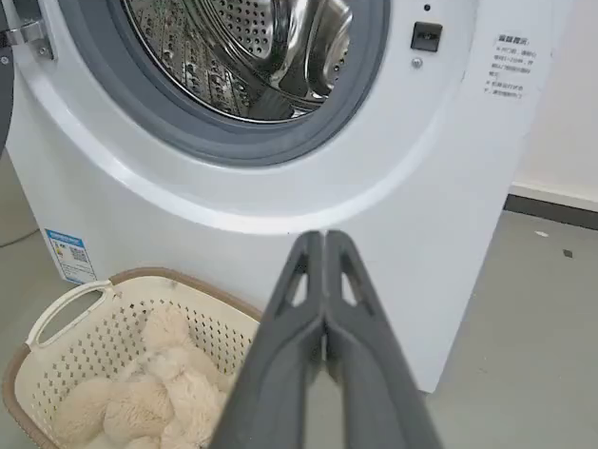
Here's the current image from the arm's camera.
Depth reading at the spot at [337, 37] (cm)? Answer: Approximately 75.9 centimetres.
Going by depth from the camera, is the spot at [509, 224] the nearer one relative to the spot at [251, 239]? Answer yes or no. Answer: No.
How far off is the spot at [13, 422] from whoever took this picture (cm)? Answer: Approximately 61.4 centimetres.
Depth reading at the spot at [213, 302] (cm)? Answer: Approximately 60.4 centimetres.
